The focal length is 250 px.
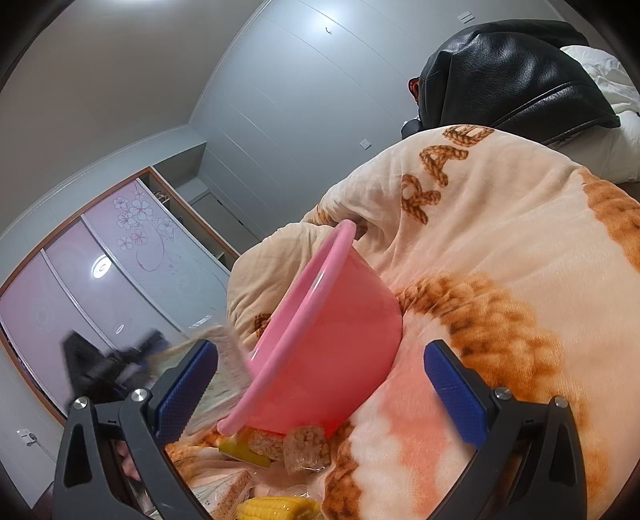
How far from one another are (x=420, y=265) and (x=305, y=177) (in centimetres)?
272.5

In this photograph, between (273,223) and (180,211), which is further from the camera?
(273,223)

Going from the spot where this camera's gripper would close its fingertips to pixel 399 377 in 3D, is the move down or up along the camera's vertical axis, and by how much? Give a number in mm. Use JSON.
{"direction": "down", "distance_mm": 39}

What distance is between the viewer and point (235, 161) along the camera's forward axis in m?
2.91

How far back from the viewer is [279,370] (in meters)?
0.17

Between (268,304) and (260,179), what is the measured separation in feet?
9.18

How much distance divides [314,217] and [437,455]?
0.79 meters

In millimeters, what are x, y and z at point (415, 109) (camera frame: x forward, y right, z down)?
(1859, 937, -1578)

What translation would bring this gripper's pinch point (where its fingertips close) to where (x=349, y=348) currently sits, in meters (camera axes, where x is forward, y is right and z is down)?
(0.074, 0.026, 0.028)

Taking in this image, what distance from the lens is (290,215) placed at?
321.4 cm

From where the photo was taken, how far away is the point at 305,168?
270.5cm

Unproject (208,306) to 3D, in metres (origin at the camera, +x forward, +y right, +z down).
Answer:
(2.130, -1.032, 0.311)

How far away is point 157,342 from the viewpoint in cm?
24.8

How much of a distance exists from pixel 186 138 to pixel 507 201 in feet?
11.55

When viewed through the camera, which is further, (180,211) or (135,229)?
(180,211)

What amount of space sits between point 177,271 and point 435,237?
228.1cm

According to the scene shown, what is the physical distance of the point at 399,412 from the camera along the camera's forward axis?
122mm

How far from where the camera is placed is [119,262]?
165.1 cm

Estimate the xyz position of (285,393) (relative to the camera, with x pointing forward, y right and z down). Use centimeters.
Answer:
(18.3, -2.7, 9.8)

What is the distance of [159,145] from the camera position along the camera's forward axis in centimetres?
225.7

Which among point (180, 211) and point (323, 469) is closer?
point (323, 469)

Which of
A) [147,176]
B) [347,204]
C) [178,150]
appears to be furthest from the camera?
[178,150]

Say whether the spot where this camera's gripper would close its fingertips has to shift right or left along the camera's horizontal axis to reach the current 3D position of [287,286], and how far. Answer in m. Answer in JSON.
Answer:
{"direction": "left", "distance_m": 0.078}

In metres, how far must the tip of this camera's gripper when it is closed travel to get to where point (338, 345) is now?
0.07

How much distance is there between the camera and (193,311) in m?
2.00

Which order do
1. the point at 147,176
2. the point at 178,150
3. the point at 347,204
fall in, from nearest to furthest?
1. the point at 347,204
2. the point at 147,176
3. the point at 178,150

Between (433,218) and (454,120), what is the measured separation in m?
0.26
